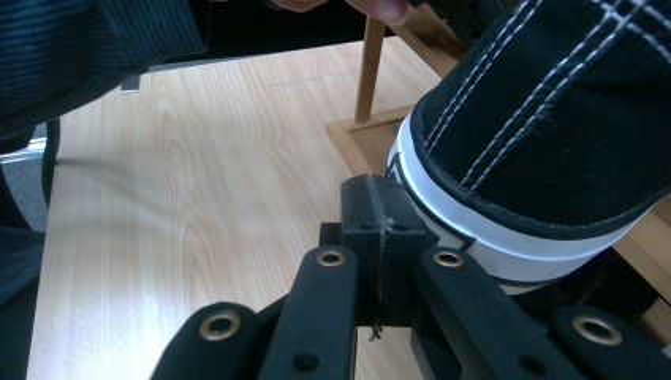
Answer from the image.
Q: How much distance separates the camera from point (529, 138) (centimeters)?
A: 11.2 cm
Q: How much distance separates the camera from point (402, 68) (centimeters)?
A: 52.8 cm
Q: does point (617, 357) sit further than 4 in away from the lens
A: no
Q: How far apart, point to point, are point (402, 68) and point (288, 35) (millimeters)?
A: 939 mm
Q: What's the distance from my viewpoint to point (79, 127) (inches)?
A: 16.2 in
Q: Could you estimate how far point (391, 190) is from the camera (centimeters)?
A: 11.3 cm
